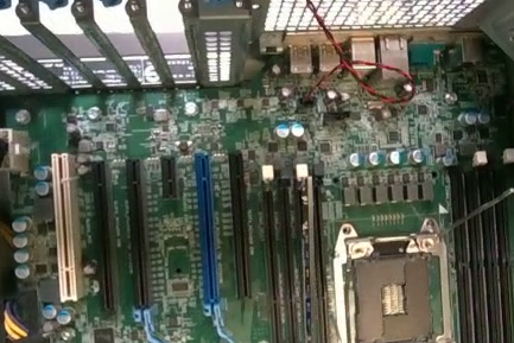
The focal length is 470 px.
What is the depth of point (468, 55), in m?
0.285
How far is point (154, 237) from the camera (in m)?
0.288
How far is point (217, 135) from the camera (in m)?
0.293
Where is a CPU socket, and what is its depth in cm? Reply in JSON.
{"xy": [394, 299], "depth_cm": 30.2}
